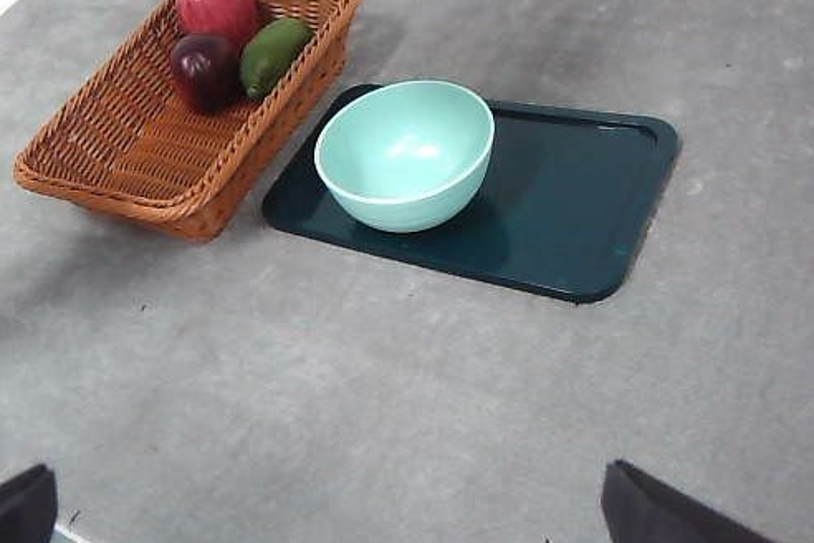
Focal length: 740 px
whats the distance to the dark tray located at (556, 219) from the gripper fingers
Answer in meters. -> 0.406 m
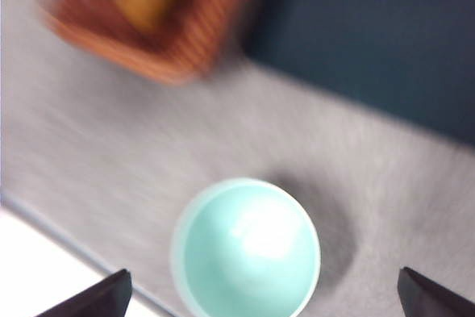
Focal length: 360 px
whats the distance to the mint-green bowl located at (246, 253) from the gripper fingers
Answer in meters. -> 0.217 m
